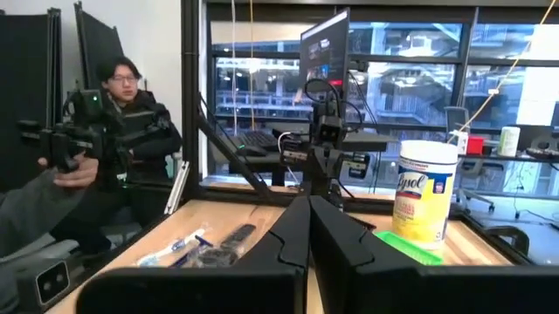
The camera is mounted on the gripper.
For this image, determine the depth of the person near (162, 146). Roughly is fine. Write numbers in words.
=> one hundred seventy-six centimetres
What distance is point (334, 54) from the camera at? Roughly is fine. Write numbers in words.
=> one hundred twenty-six centimetres
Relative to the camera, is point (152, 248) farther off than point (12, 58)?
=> nope
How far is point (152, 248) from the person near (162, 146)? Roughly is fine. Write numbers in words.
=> one hundred thirty-three centimetres
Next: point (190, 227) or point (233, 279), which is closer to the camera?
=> point (233, 279)
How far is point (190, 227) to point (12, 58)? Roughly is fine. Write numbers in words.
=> two hundred forty-one centimetres
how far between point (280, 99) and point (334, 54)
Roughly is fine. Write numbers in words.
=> two hundred thirty-six centimetres
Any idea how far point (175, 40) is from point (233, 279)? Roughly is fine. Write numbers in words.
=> three hundred fifty-four centimetres
